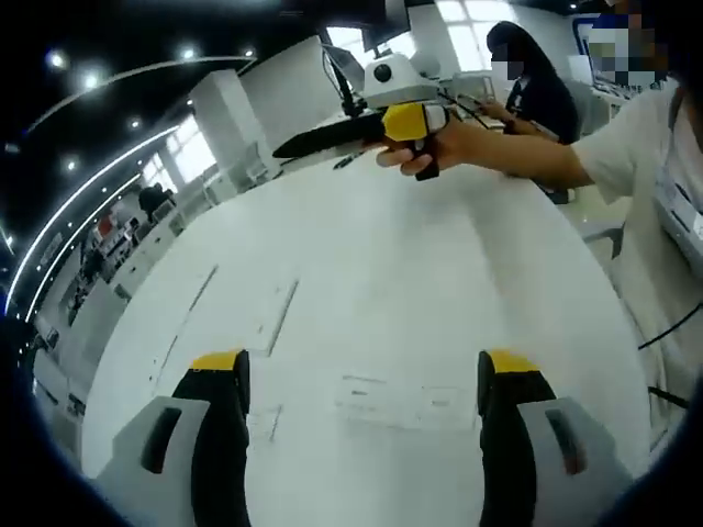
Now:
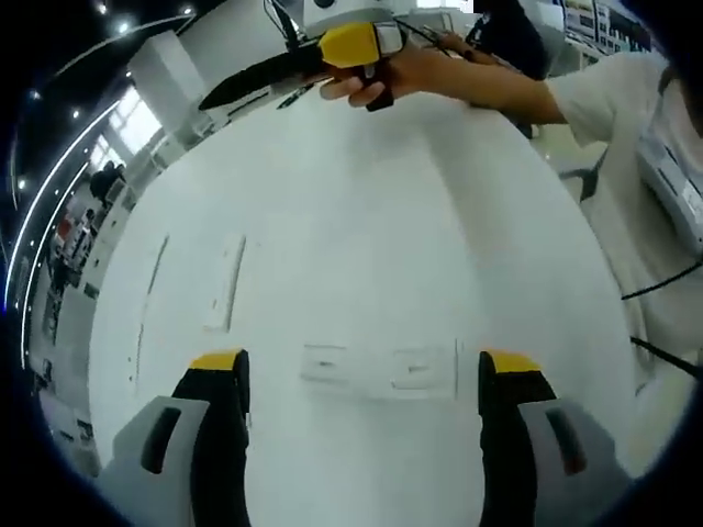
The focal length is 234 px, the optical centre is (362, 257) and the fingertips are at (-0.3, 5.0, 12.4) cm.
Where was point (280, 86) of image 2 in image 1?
[341, 148]
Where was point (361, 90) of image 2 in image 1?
[412, 160]
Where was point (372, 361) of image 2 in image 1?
[402, 394]
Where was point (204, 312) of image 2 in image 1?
[249, 335]
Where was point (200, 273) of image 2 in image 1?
[248, 302]
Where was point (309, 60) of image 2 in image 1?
[368, 129]
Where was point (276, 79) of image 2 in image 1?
[339, 142]
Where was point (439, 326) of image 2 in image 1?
[464, 367]
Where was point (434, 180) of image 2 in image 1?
[471, 242]
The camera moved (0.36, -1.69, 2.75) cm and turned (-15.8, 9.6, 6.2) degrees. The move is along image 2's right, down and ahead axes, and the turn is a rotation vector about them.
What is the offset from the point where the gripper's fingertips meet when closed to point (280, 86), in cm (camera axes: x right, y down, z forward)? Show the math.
Same point in image 1: (341, 148)
Lens distortion: too large to triangulate
Depth by eye: about 17.1 cm
Right of the camera: about -7.9 cm
Down from the camera: about -16.6 cm
From the fingertips = (right, down, depth) - fingertips = (-7.9, -16.6, 17.1) - (-0.3, 5.0, 12.4) = (-7.6, -21.6, 4.7) cm
Between the fingers? no
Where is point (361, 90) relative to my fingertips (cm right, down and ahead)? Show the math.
Same point in image 1: (412, 160)
Lens distortion: too large to triangulate
Depth by eye: about 19.7 cm
Right of the camera: about 0.0 cm
Down from the camera: about -17.3 cm
From the fingertips = (right, down, depth) - fingertips = (0.0, -17.3, 19.7) - (-0.3, 5.0, 12.4) = (0.3, -22.3, 7.3) cm
Between the fingers? no
